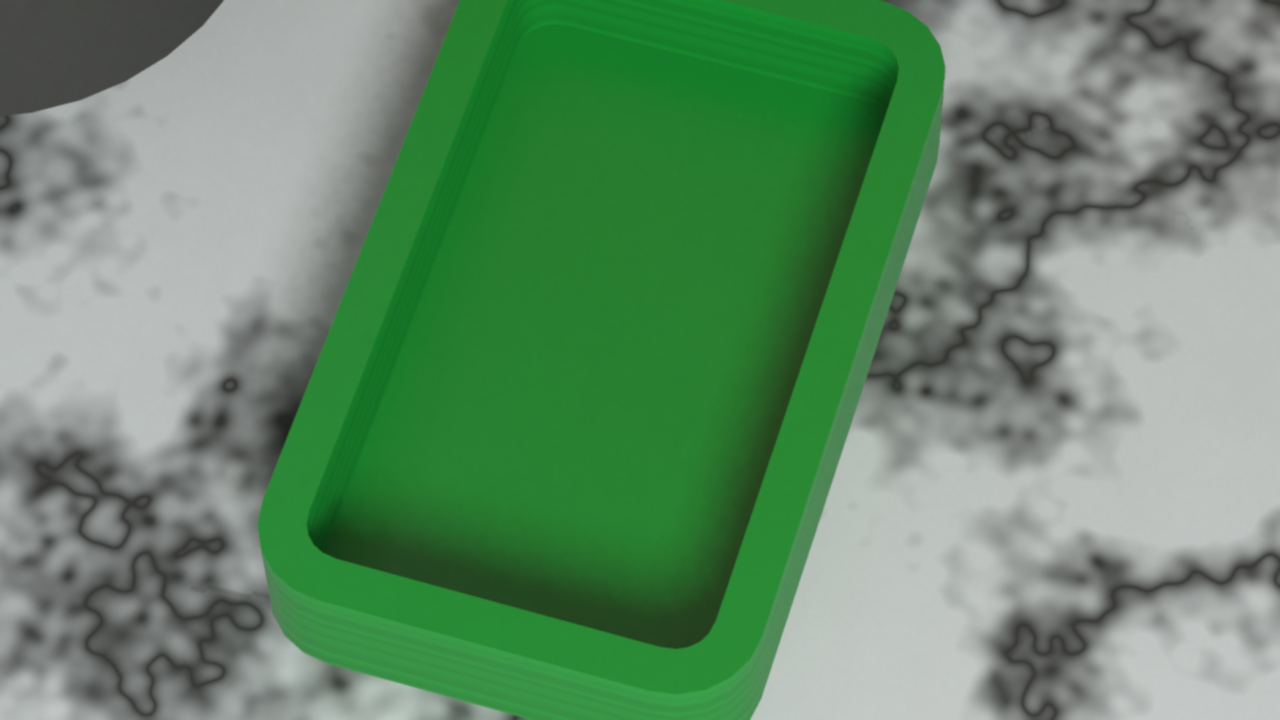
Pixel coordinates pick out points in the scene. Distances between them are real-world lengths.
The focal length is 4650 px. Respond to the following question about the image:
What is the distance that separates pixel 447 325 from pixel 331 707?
0.208ft

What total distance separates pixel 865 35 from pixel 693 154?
3.3 centimetres

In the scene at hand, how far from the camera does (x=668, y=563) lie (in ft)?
2.209

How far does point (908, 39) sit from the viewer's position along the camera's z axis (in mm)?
697

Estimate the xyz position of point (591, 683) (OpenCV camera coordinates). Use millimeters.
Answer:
(-7, 45, 648)

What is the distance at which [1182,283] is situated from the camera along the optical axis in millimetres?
699

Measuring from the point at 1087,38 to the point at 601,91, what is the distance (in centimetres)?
7.6

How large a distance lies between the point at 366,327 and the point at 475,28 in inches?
2.12

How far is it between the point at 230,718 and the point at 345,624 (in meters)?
0.024

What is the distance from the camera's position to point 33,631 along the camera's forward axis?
2.207 feet

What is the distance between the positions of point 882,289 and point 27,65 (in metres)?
0.135

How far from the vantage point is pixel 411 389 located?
0.688 metres

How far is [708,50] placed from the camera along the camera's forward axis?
714mm

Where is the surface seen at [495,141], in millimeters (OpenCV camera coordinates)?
(-22, -33, 710)

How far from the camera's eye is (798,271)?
0.697 metres

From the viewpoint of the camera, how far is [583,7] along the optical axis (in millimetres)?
714

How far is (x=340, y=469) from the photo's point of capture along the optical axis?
0.672 metres

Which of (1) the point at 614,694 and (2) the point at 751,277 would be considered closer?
(1) the point at 614,694

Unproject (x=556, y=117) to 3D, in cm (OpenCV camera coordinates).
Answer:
(-1.3, -3.7, 71.2)
